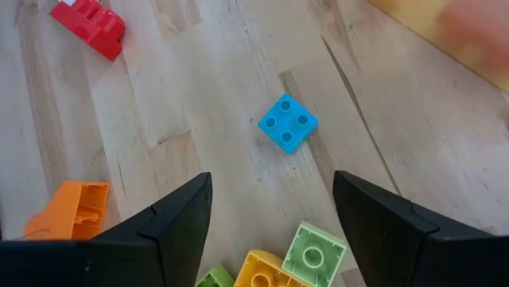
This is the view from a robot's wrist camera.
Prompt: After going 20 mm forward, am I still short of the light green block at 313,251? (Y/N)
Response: Y.

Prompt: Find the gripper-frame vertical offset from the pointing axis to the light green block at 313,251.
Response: Down by 71 mm.

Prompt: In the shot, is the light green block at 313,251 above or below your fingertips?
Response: Below.

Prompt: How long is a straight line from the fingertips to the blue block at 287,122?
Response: 83 mm.

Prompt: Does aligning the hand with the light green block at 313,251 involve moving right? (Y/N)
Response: Y.

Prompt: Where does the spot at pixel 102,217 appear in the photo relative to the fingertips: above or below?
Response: Below.

